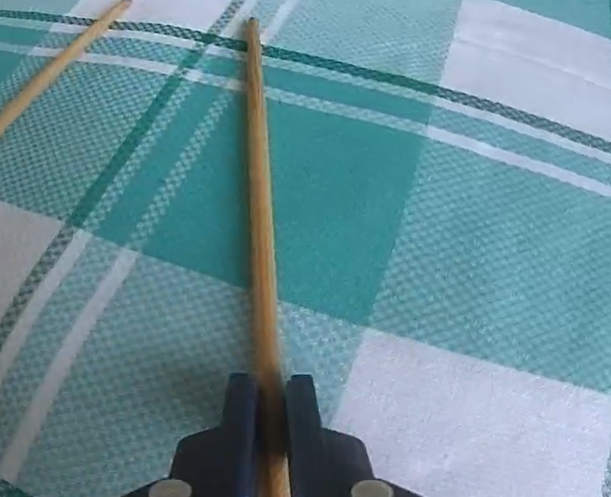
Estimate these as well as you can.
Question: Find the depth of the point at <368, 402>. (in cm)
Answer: about 12.6cm

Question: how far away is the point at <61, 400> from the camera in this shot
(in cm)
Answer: about 12.2cm

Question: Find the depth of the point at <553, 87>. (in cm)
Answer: about 18.6cm

